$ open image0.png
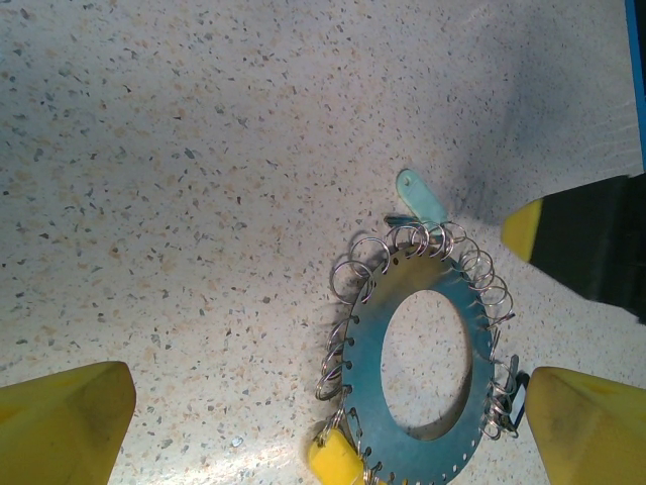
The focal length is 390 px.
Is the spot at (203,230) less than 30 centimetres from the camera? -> Yep
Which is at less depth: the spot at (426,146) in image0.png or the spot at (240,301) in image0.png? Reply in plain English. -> From the camera's viewpoint, the closer of the spot at (426,146) in image0.png and the spot at (240,301) in image0.png is the spot at (240,301) in image0.png.
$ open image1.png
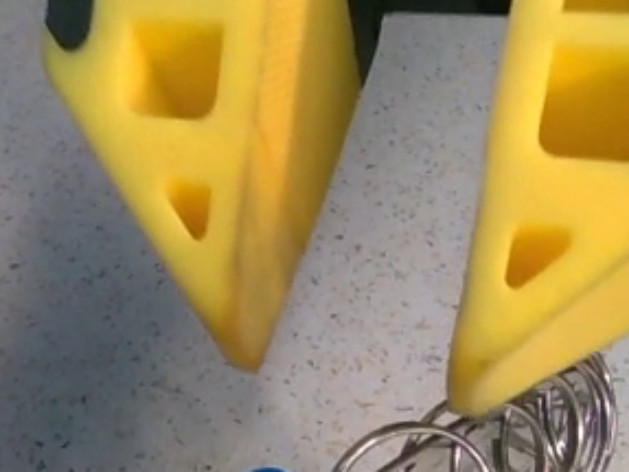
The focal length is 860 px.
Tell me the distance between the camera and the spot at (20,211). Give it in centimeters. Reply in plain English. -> From the look of it, the spot at (20,211) is 39.8 centimetres from the camera.
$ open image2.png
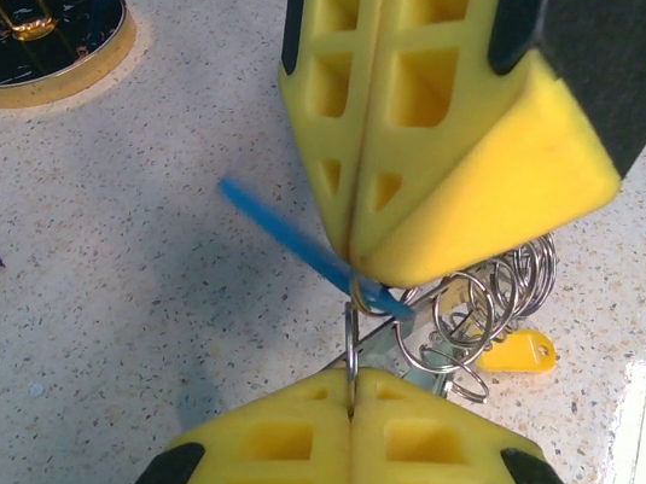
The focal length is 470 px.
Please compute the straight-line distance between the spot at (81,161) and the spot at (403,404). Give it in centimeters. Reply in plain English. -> The estimated distance from the spot at (403,404) to the spot at (81,161) is 33.6 centimetres.
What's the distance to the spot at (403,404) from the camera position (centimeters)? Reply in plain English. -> The camera's distance to the spot at (403,404) comes out to 7.6 centimetres.
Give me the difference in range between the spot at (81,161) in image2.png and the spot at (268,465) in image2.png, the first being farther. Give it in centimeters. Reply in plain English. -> Measured from the camera, the spot at (81,161) in image2.png sits behind the spot at (268,465) in image2.png by 28.0 centimetres.
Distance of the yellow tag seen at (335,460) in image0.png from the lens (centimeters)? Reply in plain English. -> The yellow tag seen at (335,460) in image0.png appears at a camera distance of 19.1 centimetres.
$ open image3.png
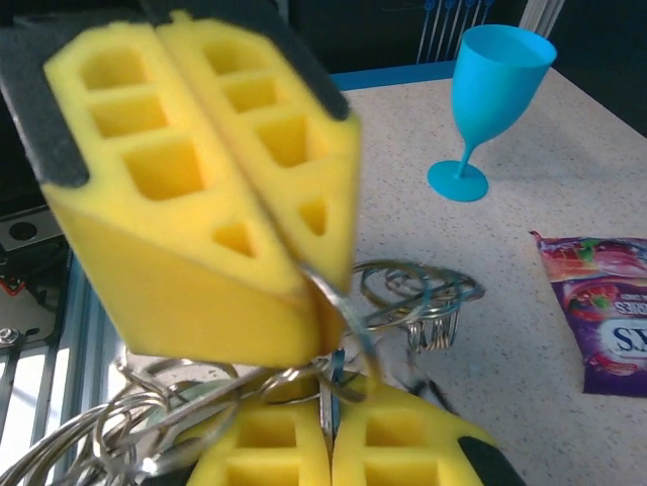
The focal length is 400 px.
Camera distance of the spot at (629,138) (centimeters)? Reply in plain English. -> The camera is separated from the spot at (629,138) by 56.2 centimetres.
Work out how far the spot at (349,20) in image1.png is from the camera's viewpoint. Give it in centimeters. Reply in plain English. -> The camera is separated from the spot at (349,20) in image1.png by 12.3 centimetres.
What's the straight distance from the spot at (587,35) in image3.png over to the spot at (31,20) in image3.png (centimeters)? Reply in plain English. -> The distance of the spot at (587,35) in image3.png from the spot at (31,20) in image3.png is about 78.9 centimetres.
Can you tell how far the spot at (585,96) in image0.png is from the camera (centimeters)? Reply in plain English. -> The spot at (585,96) in image0.png sits 42.0 centimetres from the camera.
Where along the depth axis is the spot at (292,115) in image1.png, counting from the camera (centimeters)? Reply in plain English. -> The camera's distance to the spot at (292,115) in image1.png comes out to 9.8 centimetres.
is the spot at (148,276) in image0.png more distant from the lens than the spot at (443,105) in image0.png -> Nope
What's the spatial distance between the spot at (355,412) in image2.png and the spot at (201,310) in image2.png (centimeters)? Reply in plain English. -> A string stretched from the spot at (355,412) in image2.png to the spot at (201,310) in image2.png would measure 21.0 centimetres.
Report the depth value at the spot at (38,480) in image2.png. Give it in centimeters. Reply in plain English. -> The z-distance from the camera to the spot at (38,480) in image2.png is 23.2 centimetres.
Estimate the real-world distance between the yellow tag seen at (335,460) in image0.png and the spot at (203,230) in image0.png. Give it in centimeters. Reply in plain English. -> The distance of the yellow tag seen at (335,460) in image0.png from the spot at (203,230) in image0.png is about 12.8 centimetres.
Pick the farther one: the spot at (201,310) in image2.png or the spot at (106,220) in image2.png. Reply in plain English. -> When the spot at (201,310) in image2.png and the spot at (106,220) in image2.png are compared by camera distance, the farther is the spot at (106,220) in image2.png.
